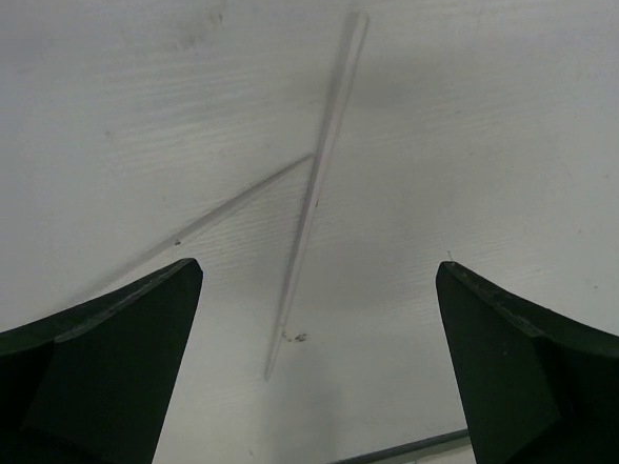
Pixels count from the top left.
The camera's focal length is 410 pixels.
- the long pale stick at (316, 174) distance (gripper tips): 9 cm
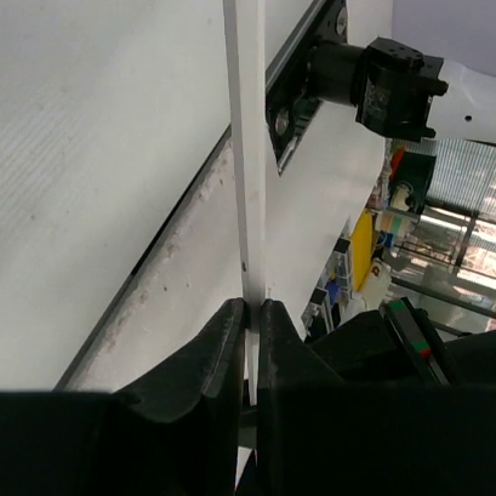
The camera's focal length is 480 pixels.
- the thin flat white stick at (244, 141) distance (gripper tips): 6 cm
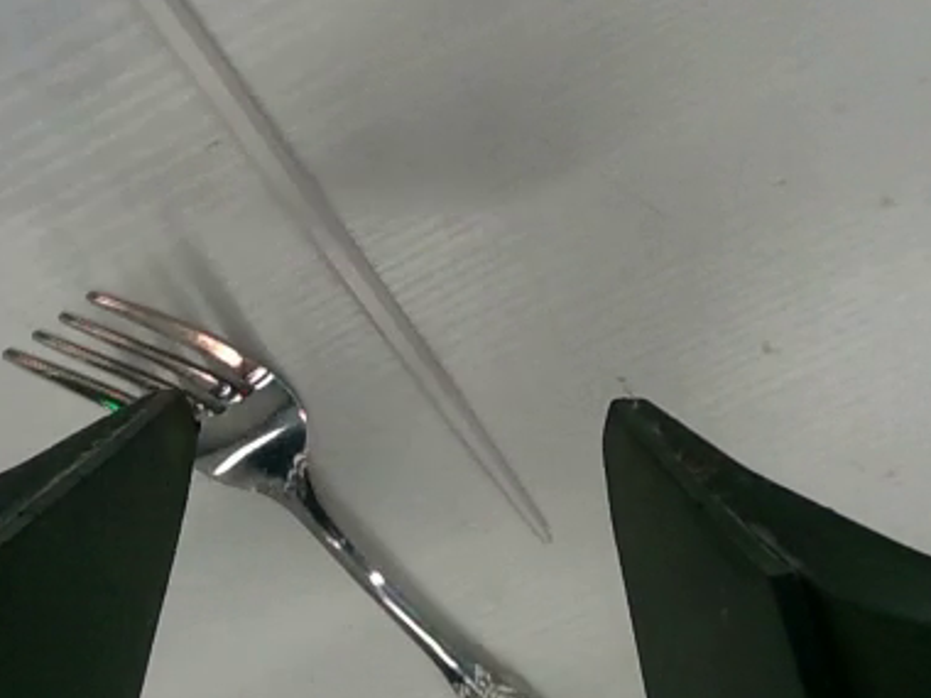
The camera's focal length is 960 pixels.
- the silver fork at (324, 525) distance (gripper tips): 7 cm
